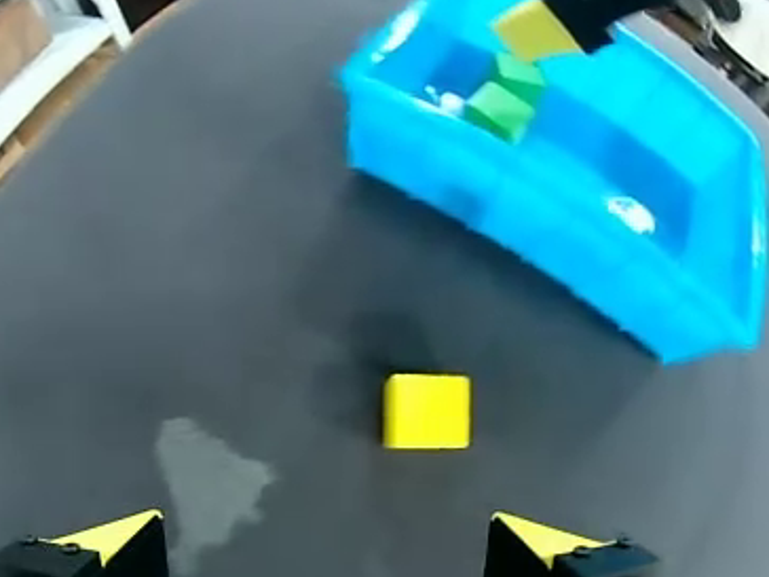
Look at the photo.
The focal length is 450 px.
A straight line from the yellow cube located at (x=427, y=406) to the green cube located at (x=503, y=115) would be 6.3in long.
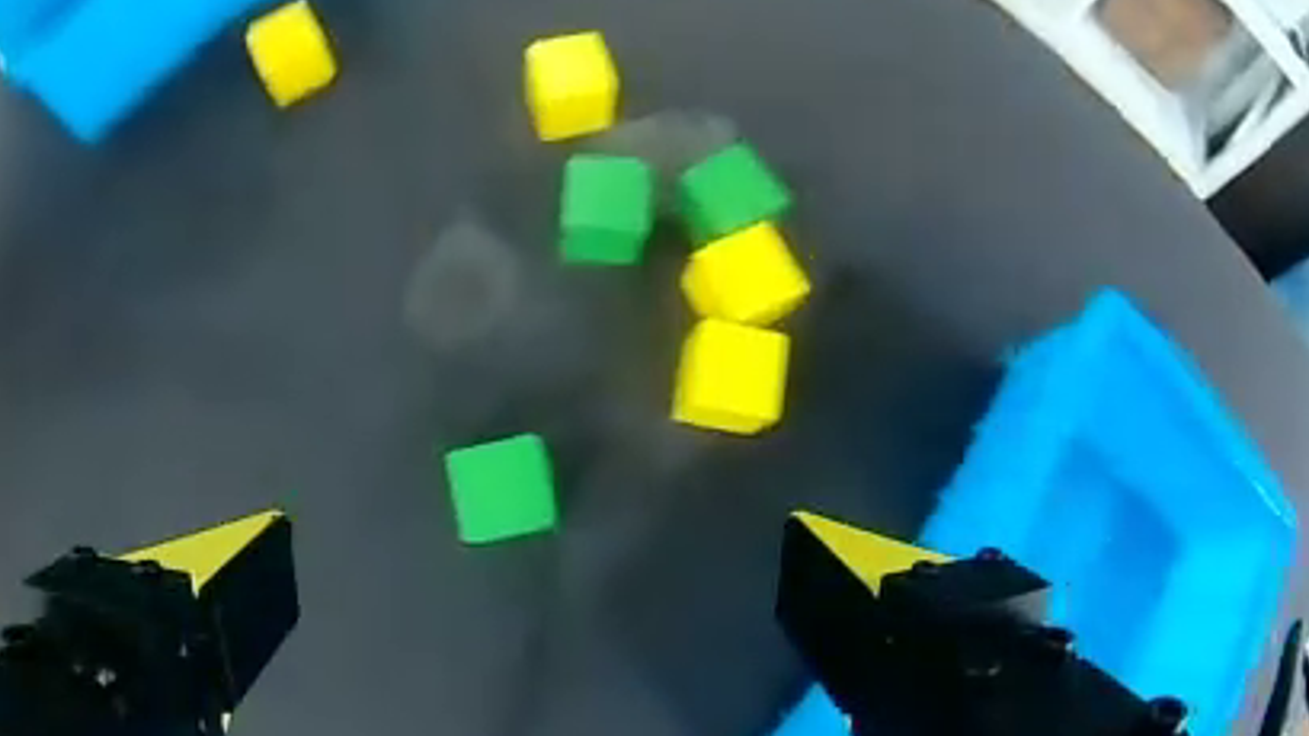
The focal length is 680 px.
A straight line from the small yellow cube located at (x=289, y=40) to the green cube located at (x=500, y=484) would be 8.5in long.
